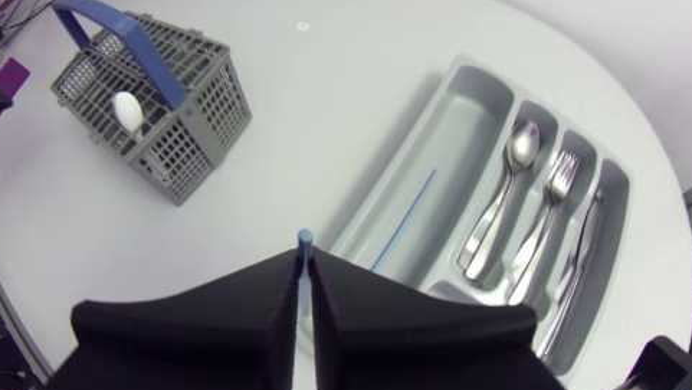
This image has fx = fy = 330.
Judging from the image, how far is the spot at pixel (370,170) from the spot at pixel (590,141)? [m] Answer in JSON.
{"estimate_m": 0.276}

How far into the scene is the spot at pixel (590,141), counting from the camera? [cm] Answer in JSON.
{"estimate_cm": 30.8}

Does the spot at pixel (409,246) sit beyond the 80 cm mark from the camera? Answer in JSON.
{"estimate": false}

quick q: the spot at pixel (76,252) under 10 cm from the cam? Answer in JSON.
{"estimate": false}

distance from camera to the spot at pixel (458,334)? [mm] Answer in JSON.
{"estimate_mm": 41}

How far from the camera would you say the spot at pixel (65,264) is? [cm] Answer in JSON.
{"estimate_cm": 30.3}

